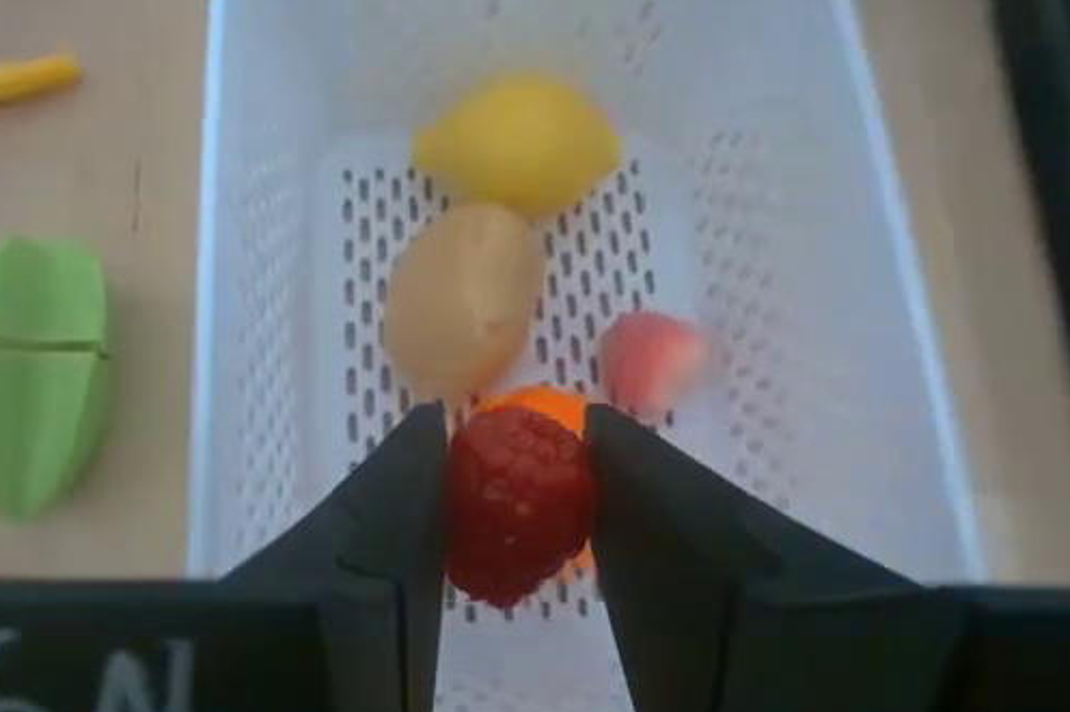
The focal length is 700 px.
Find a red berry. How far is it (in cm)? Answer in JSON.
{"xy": [518, 475], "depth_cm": 9.3}
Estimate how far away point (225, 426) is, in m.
0.14
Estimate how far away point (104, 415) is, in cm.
20.3
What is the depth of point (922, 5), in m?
0.27
